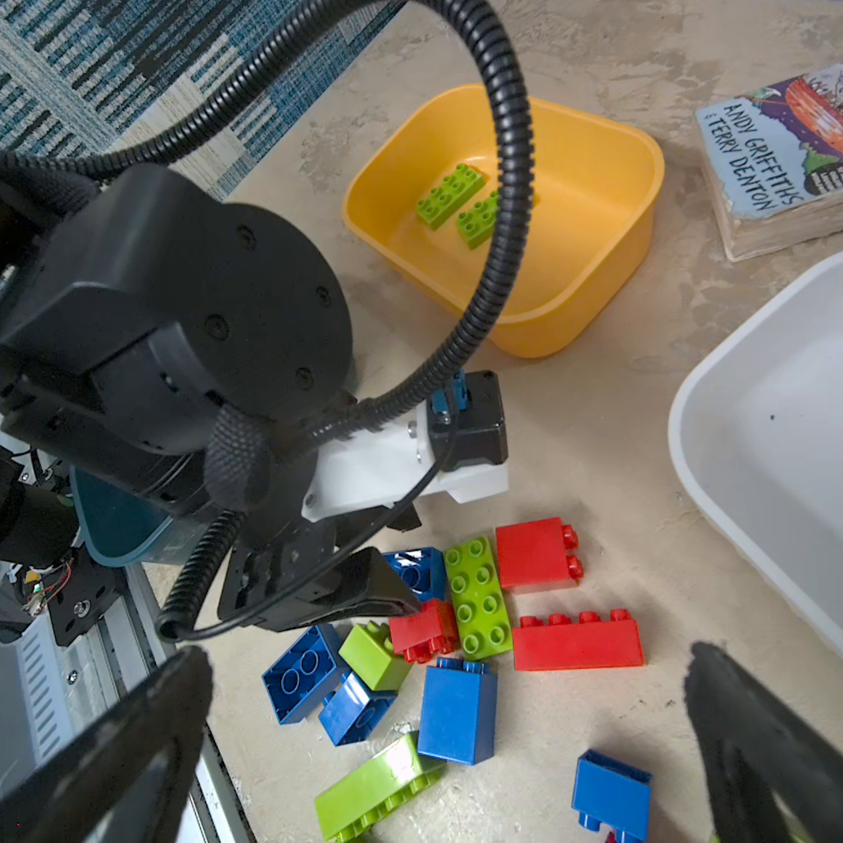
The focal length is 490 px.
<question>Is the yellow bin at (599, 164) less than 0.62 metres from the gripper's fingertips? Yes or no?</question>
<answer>Yes.</answer>
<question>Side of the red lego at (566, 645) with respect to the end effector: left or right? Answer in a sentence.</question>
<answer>Relative to my fingers, the red lego at (566, 645) is on my right.</answer>
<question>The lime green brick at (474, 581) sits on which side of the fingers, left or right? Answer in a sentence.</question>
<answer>From the hand's current position, the lime green brick at (474, 581) is to the right.</answer>
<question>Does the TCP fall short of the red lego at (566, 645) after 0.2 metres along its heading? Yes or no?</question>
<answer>No.</answer>
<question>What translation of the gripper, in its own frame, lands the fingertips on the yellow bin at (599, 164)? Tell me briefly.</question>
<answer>Move 11.2 centimetres right, 7.4 centimetres up and 34.9 centimetres forward.</answer>
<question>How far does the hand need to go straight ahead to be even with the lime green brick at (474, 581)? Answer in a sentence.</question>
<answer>Only counting the approach direction, the lime green brick at (474, 581) is forward of the fingertip plane by 16.4 centimetres.</answer>
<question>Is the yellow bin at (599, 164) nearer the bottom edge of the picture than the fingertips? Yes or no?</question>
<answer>No.</answer>
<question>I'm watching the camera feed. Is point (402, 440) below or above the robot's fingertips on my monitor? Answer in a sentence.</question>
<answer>In the image, point (402, 440) is above the robot's fingertips.</answer>
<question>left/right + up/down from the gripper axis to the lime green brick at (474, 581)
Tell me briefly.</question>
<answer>Move 1.4 centimetres right and 14.0 centimetres down.</answer>
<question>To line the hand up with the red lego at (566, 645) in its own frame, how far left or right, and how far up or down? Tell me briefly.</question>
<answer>Shift 6.0 centimetres right and 13.2 centimetres down.</answer>
